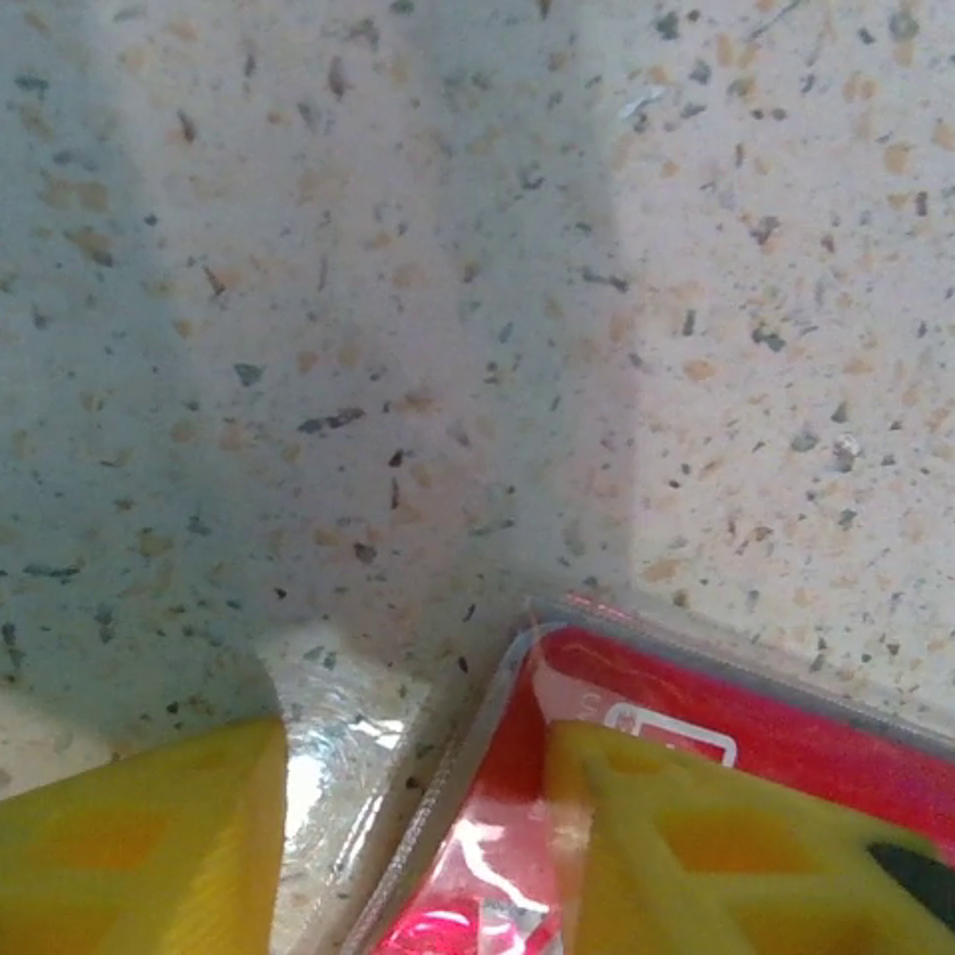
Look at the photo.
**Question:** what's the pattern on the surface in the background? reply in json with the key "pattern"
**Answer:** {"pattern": "speckled"}

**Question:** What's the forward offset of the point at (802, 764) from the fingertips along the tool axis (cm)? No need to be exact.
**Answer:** 1 centimeter

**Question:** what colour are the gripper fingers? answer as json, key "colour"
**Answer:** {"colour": "yellow"}

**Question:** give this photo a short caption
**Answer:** robot gripper over a plastic-wrapped item

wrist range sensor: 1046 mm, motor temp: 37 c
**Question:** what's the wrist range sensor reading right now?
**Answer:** the wrist range sensor reads 1046 mm.

